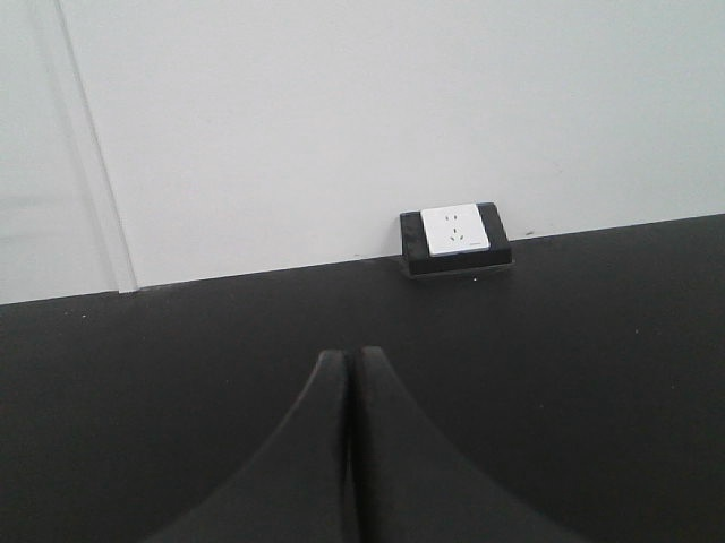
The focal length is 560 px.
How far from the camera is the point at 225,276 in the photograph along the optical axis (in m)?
0.88

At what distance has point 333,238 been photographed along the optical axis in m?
0.87

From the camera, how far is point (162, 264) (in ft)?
2.86

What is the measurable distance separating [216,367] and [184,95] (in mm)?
391

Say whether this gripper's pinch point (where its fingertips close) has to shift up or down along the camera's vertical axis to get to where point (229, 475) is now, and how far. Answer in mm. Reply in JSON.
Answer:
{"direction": "down", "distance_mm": 159}

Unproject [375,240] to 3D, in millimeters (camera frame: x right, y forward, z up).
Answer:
(40, 878, 8)

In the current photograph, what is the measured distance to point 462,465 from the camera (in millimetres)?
76

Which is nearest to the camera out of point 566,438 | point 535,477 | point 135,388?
point 535,477

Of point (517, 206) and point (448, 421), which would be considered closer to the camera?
point (448, 421)

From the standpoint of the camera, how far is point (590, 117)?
0.83 m

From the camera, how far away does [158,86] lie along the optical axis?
2.559ft

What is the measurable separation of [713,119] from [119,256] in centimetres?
91.7

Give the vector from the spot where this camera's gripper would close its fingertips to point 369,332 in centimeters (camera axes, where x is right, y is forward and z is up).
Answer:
(2.3, 54.0, -7.2)

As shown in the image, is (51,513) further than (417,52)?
No

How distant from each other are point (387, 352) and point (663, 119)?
56.5 centimetres

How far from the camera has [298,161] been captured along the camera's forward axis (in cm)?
82.9

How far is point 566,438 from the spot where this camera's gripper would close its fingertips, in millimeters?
397

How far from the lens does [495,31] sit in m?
0.78

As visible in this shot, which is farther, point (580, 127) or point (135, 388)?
point (580, 127)

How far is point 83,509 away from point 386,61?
63.5 cm

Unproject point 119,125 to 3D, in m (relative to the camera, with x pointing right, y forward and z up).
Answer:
(-0.326, 0.795, 0.171)

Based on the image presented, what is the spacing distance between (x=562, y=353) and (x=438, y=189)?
35.5 cm

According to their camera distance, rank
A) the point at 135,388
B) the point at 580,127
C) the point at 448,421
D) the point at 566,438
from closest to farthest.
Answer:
the point at 566,438 < the point at 448,421 < the point at 135,388 < the point at 580,127

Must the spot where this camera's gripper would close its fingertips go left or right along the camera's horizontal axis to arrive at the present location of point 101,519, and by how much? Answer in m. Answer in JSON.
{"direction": "left", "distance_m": 0.190}

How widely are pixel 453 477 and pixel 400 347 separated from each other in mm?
554

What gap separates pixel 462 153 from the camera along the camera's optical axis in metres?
0.84

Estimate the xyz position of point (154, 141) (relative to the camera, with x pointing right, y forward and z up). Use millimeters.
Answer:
(-281, 807, 149)
